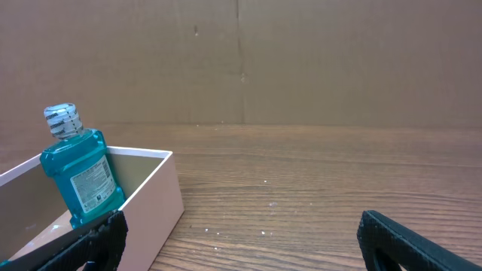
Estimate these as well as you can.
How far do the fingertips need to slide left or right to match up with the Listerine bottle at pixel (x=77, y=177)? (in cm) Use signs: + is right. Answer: -19.6
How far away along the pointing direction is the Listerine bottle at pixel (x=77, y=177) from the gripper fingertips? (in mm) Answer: 172
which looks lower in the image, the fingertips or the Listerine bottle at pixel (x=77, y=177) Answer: the fingertips
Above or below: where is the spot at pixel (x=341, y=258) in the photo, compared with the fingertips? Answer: below
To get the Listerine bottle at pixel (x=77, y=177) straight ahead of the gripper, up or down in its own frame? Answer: down
